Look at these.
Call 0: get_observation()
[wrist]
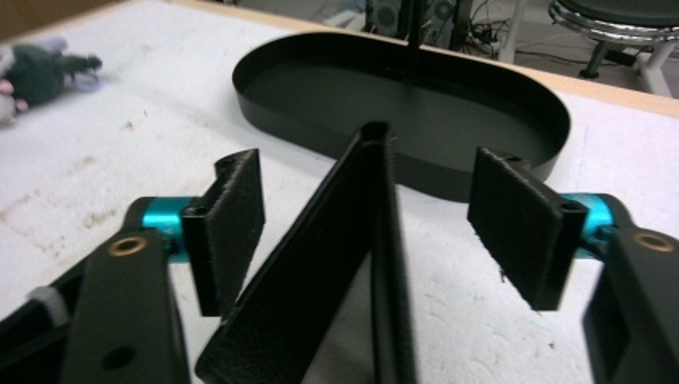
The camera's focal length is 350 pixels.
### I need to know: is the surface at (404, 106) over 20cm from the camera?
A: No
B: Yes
B

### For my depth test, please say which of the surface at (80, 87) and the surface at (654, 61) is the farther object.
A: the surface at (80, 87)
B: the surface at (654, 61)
B

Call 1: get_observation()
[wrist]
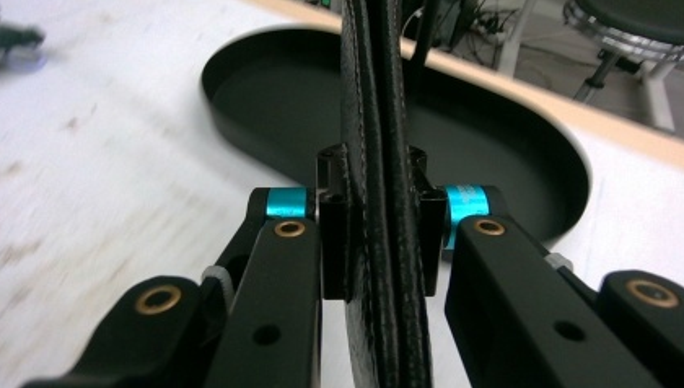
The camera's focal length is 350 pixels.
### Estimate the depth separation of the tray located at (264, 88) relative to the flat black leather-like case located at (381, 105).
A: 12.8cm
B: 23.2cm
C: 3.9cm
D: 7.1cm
B

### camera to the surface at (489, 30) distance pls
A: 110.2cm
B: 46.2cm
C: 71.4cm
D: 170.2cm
D

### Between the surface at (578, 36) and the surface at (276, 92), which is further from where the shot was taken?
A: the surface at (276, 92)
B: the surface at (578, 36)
B

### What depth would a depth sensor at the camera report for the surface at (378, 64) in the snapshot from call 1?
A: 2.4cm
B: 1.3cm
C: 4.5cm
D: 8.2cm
D

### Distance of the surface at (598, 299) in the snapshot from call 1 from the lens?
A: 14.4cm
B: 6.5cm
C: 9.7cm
B

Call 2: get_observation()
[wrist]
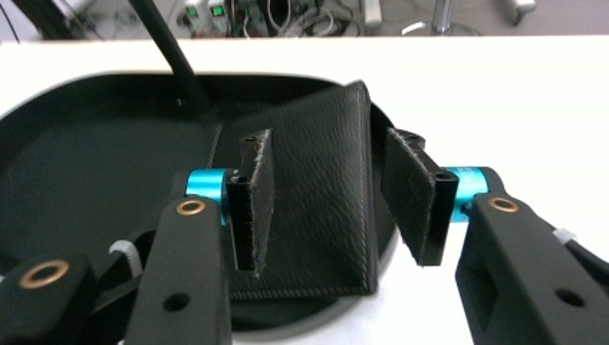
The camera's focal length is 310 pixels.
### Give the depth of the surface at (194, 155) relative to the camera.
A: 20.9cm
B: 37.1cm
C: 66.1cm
A

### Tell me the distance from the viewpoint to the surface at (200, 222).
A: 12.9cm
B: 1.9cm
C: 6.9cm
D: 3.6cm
C

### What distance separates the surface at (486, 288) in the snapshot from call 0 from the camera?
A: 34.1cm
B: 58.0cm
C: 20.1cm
C

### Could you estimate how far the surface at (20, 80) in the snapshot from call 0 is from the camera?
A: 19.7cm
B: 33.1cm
B

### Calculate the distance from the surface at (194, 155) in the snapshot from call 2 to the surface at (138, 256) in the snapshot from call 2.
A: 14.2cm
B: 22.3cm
A

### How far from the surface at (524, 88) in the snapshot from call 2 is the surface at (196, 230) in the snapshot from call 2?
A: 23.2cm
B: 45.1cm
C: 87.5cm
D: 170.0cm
A

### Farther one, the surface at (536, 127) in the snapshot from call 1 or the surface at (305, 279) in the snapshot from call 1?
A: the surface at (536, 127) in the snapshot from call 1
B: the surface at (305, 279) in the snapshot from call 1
A

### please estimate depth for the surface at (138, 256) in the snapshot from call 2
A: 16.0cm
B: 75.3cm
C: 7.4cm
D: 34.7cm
C

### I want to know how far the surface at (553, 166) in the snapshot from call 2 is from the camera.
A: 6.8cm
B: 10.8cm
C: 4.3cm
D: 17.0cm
D

